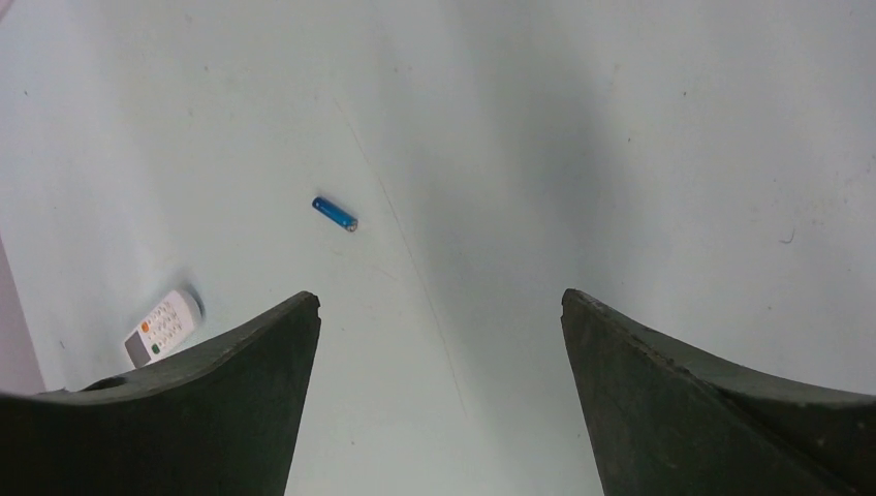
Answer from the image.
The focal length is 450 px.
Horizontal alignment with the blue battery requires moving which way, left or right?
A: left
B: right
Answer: A
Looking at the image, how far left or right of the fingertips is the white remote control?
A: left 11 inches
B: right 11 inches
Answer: A
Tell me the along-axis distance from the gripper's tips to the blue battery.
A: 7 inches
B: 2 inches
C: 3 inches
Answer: A
